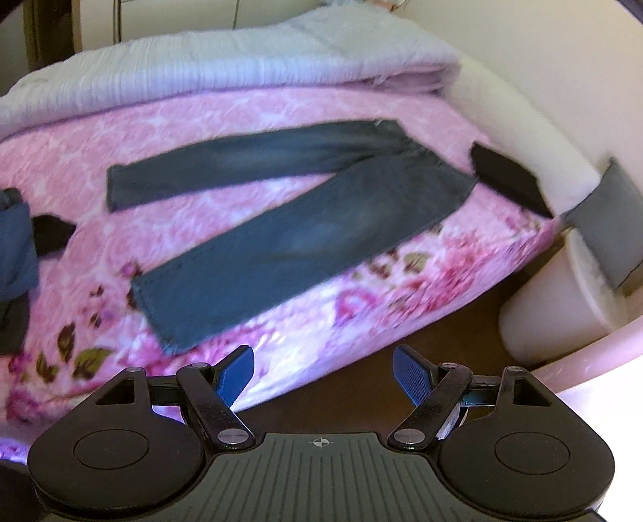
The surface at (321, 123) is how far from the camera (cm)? Somewhere near 74.1 centimeters.
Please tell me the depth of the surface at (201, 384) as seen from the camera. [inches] I'd estimate 3.1 inches.
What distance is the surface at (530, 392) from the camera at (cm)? Roughly 6.9 centimeters.
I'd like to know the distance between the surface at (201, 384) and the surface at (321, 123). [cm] roughly 81.5 centimeters
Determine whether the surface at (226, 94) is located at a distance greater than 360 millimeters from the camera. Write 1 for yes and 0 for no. 1
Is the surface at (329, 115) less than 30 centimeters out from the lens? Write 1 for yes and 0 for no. 0
